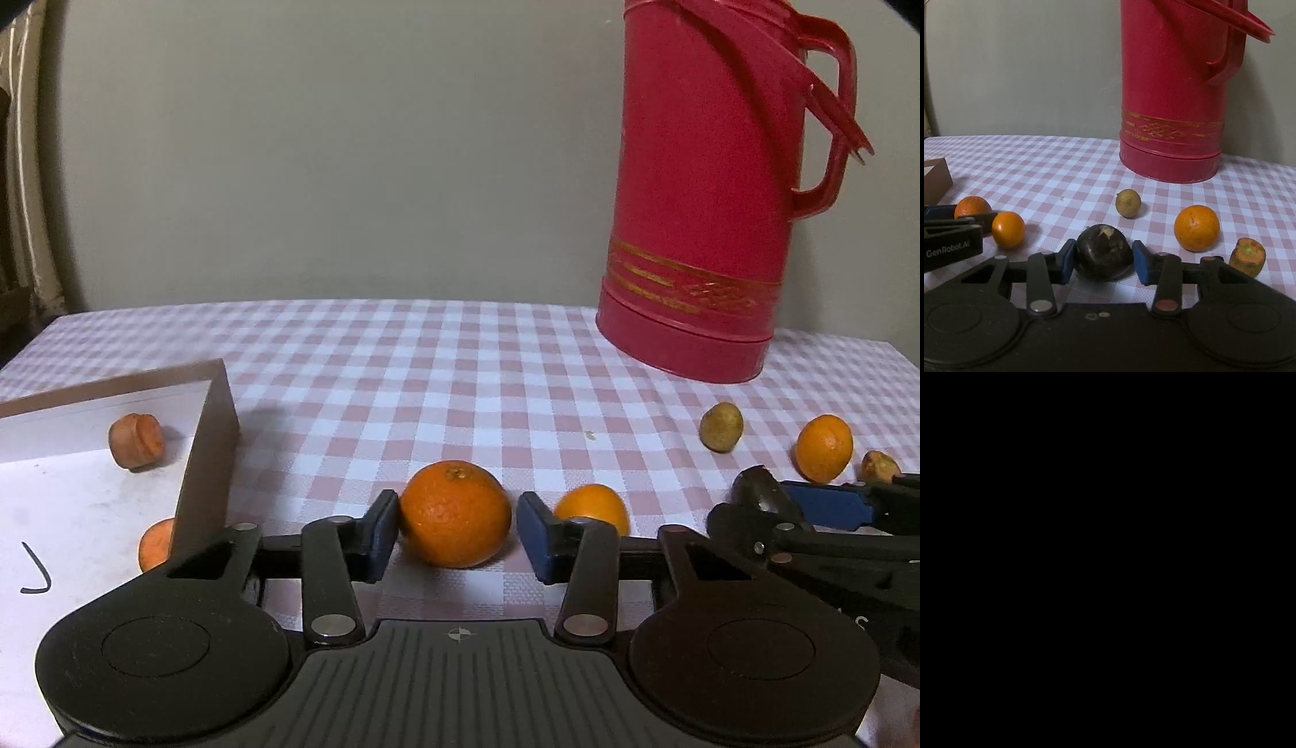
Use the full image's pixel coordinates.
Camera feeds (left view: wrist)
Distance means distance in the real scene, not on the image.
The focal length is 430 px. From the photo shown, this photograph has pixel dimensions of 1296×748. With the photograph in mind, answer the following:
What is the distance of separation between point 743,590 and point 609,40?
1.378 ft

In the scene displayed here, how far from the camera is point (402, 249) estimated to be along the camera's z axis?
1.310ft

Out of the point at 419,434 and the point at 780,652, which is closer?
the point at 780,652

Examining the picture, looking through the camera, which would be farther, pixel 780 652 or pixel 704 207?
pixel 704 207

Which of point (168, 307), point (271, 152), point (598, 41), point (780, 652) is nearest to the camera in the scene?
point (780, 652)

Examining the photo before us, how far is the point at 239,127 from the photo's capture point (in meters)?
0.331

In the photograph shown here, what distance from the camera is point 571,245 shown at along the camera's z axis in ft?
1.259

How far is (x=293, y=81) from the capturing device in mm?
307

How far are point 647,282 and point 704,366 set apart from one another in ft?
0.236

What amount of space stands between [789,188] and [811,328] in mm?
290

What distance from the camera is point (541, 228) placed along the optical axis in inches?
14.88

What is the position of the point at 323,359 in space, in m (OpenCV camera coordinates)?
(-0.096, -0.026, 0.290)

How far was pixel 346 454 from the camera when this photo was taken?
210mm

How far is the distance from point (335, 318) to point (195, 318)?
5.98 inches

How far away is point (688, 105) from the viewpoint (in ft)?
0.635

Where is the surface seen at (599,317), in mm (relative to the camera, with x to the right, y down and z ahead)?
(114, -66, 336)

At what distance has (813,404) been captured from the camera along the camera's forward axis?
25.0 centimetres

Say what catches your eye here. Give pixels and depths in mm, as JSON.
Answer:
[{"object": "large orange", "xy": [454, 513], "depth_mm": 143}, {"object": "tall red thermos", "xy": [707, 230], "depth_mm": 228}, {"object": "brown-walled box", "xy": [214, 438], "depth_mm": 168}]
